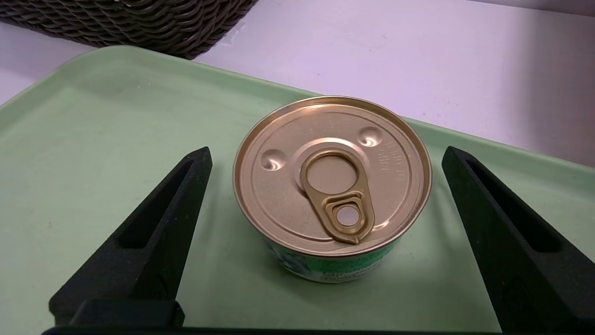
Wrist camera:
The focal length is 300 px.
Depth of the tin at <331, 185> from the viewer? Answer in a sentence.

From the lens, the tin at <331, 185> is about 10 centimetres away.

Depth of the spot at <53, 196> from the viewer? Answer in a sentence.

From the lens, the spot at <53, 196> is about 15 centimetres away.

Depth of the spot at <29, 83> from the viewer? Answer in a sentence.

From the lens, the spot at <29, 83> is about 21 centimetres away.

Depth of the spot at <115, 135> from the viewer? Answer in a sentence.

From the lens, the spot at <115, 135> is about 17 centimetres away.

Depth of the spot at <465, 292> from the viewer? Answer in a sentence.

From the lens, the spot at <465, 292> is about 11 centimetres away.

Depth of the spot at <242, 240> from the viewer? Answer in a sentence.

From the lens, the spot at <242, 240> is about 13 centimetres away.

